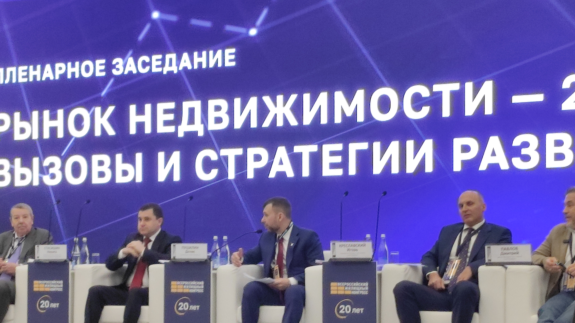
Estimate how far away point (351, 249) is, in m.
4.646
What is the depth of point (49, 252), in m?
5.255
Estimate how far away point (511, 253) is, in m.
4.165
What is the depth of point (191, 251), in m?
4.715
